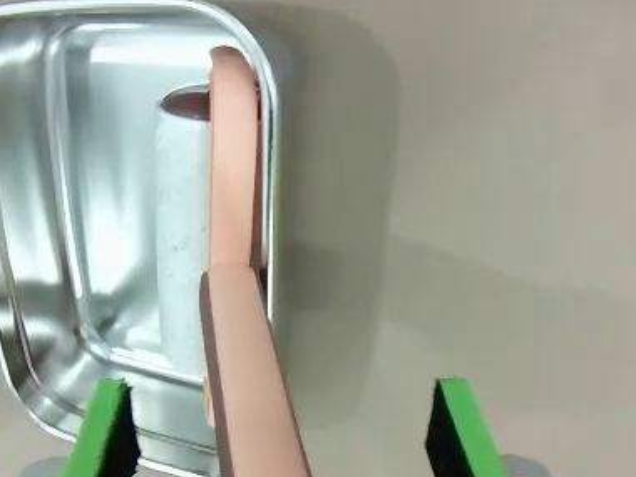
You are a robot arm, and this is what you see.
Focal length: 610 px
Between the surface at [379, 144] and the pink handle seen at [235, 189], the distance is 67 mm.
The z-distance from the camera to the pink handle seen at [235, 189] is 173 mm.
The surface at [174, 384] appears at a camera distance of 274 mm.
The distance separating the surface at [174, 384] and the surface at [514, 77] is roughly 199 mm.
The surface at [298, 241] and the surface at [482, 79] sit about 96 mm from each other.
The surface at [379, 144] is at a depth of 217 mm.
